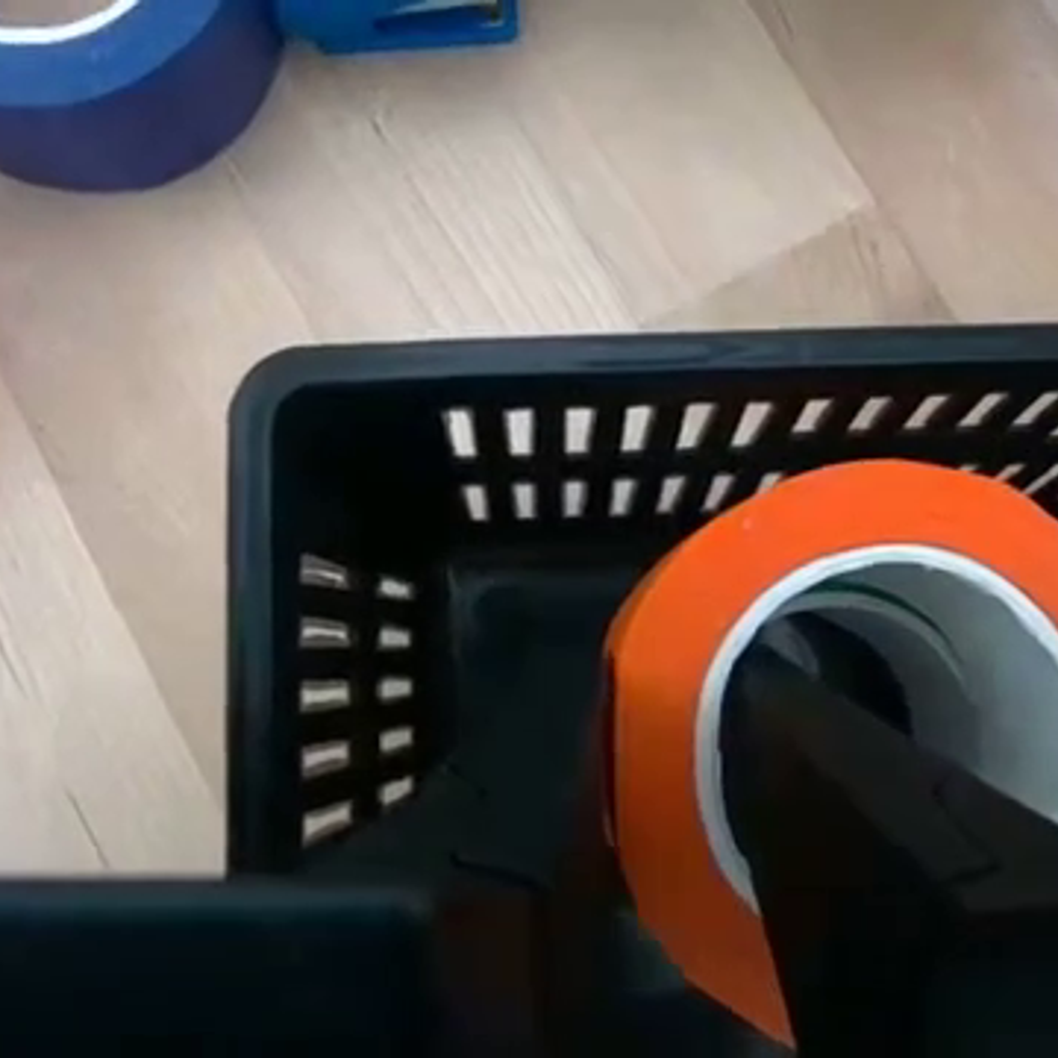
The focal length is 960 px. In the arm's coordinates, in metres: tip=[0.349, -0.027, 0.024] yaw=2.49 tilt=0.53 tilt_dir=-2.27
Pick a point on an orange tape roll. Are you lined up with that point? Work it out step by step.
Orange tape roll: pixel (886, 530)
Where the gripper would land: (679, 691)
Offset right in the picture: about 0.018 m
Offset up in the picture: about 0.015 m
Picture right, in the arm's axes = (cos(yaw), sin(yaw)) = (cos(2.49), sin(2.49)) = (-0.795, 0.606)
Picture up, in the arm's axes = (-sin(yaw), cos(yaw)) = (-0.606, -0.795)
Move = offset right * picture right + offset up * picture up = 0.018 * (-0.795, 0.606) + 0.015 * (-0.606, -0.795) = (-0.023, -0.001) m
New position = tip + move = (0.349, -0.027) + (-0.023, -0.001) = (0.326, -0.028) m
Length of the move = sqrt((-0.023)^2 + (-0.001)^2) = 0.023 m
Lined up (within 0.02 m)? 0.023 >= 0.02, so no
